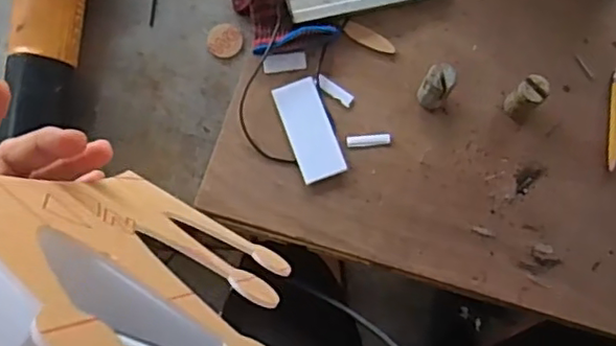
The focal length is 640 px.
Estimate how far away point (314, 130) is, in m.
0.565
